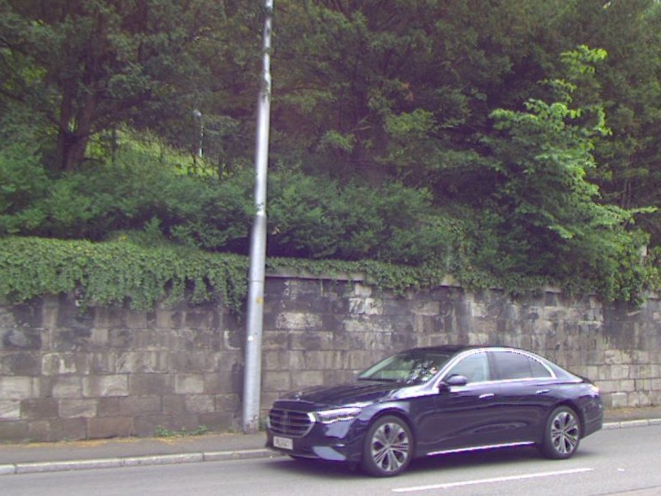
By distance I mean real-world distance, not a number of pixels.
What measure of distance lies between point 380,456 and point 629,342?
11.0 metres

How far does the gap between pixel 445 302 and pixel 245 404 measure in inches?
186

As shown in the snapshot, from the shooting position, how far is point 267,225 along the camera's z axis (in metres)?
13.4

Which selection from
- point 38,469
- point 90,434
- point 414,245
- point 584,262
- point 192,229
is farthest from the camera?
point 584,262

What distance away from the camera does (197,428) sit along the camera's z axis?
12124mm

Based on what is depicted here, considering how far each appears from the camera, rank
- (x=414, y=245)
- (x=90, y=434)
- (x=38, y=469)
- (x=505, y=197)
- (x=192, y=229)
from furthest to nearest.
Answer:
(x=505, y=197), (x=414, y=245), (x=192, y=229), (x=90, y=434), (x=38, y=469)

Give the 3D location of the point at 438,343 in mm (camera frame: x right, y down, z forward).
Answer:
(1922, 1658, 15197)

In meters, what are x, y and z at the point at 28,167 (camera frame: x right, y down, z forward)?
(-3.98, -1.02, 11.03)

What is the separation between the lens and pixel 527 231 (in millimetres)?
16361

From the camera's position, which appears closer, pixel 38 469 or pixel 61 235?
pixel 38 469

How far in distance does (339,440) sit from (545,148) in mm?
7674

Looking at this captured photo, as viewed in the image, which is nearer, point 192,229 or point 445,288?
point 192,229

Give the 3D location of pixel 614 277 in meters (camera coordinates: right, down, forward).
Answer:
(6.01, 0.62, 18.26)

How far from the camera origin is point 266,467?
9.57 metres

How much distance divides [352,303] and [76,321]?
4.76m

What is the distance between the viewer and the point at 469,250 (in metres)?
15.8

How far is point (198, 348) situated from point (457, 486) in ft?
17.0

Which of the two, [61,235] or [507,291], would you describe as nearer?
[61,235]

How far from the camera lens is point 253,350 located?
41.3 feet

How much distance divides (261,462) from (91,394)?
2.82 meters

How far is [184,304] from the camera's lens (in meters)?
12.3

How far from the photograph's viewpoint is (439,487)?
8.38 m

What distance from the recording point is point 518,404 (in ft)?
35.2
